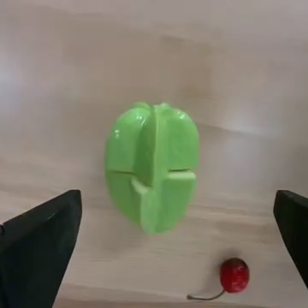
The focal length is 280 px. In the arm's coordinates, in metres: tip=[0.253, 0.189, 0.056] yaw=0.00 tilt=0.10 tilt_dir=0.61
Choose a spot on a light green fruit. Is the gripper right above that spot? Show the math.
Light green fruit: at (150, 165)
Going straight down, the gripper lands at: (174, 176)
Gap right in the image ≈ -0.011 m
Gap up in the image ≈ 0.006 m
Image right, in the arm's axes = (cos(yaw), sin(yaw)) = (cos(0.00), sin(0.00)) = (1.000, 0.000)
Image up, in the arm's axes = (-sin(yaw), cos(yaw)) = (0.000, 1.000)
Move = gap right · image right + gap up · image up = -0.011 · (1.000, 0.000) + 0.006 · (0.000, 1.000) = (-0.011, 0.006) m
Goal = tip + move = (0.253, 0.189) + (-0.011, 0.006) = (0.242, 0.195) m
Length of the move = √((-0.011)² + 0.006²) = 0.013 m
Lined up (within 0.02 m)? 0.013 < 0.02, so yes
